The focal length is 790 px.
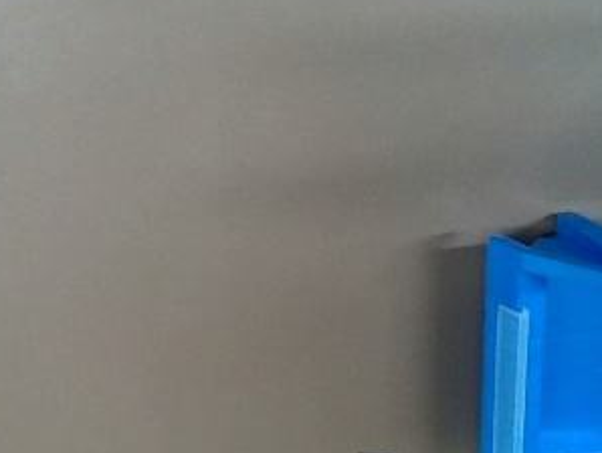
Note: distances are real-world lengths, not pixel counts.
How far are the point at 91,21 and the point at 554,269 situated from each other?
36.5 cm

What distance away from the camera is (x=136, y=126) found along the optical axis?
57.1cm

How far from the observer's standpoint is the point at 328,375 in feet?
2.153

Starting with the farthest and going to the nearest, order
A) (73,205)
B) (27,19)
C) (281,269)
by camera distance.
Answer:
(281,269) > (73,205) > (27,19)

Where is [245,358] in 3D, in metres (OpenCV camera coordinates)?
(-0.046, 0.107, 0.639)

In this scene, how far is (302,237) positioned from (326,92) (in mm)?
114

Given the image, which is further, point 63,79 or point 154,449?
point 154,449

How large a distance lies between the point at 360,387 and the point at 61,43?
0.364 meters

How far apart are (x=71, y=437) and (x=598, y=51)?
511 millimetres

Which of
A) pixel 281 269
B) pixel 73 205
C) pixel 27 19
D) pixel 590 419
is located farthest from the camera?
pixel 590 419

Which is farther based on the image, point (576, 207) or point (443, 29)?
point (576, 207)

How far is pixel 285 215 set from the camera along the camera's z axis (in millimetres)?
611

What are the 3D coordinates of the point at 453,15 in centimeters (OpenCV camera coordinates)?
(10.9, -15.4, 59.2)

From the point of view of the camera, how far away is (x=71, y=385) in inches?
24.36

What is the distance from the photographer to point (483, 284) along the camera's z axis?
658 millimetres

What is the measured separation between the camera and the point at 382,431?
0.681 metres

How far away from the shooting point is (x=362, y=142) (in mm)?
606

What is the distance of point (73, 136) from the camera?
564mm

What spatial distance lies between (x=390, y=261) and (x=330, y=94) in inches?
5.63

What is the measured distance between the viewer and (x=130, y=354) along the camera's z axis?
62.1 cm

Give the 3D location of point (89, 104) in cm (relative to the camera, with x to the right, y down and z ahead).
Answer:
(-15.5, -9.0, 56.0)

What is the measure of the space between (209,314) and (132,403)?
10.0 centimetres

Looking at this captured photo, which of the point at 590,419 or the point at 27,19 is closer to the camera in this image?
the point at 27,19
